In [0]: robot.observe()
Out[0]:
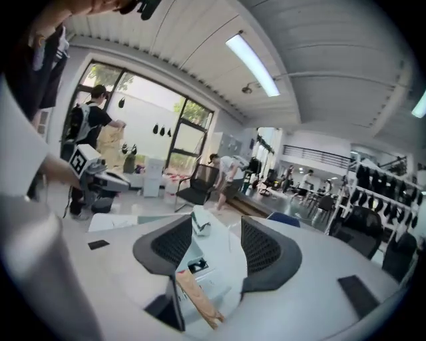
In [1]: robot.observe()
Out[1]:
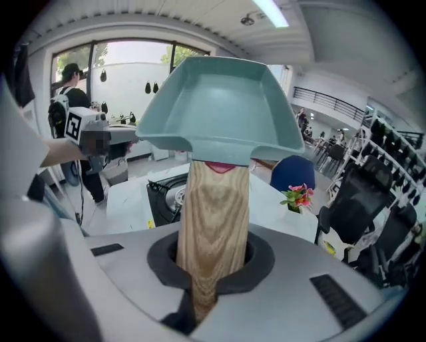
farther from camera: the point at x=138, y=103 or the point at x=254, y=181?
point at x=138, y=103
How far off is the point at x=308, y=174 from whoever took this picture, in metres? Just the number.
0.75
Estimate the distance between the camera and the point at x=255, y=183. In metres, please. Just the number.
0.49
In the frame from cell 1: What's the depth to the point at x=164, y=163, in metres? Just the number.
2.06
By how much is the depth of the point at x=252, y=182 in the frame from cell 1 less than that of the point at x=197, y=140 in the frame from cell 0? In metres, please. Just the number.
2.61
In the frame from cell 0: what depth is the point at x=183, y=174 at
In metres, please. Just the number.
3.12
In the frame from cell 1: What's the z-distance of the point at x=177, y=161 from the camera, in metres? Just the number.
2.16
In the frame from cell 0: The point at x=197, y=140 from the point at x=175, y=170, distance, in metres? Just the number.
1.16
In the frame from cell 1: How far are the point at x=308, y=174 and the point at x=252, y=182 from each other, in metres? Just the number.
0.73
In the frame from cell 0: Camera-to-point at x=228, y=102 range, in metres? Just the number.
2.84
